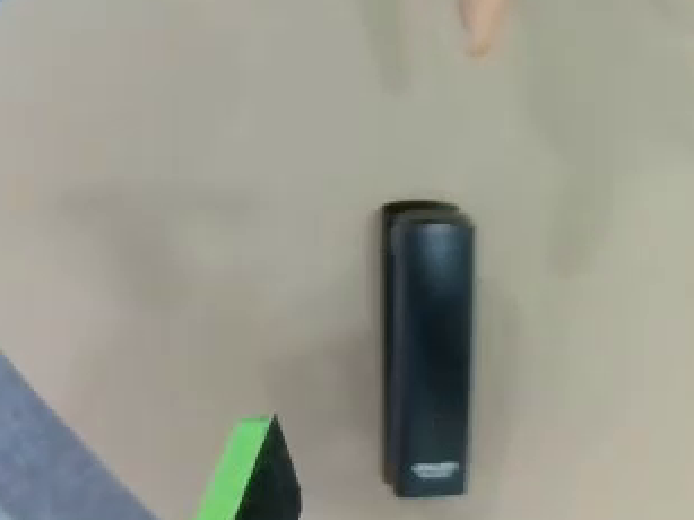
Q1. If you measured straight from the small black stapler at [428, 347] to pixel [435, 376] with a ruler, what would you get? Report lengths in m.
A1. 0.012 meters.

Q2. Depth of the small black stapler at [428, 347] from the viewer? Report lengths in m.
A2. 0.295 meters.

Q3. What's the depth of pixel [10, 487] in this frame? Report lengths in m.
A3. 1.221 meters.

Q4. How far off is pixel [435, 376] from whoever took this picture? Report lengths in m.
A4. 0.298 meters.

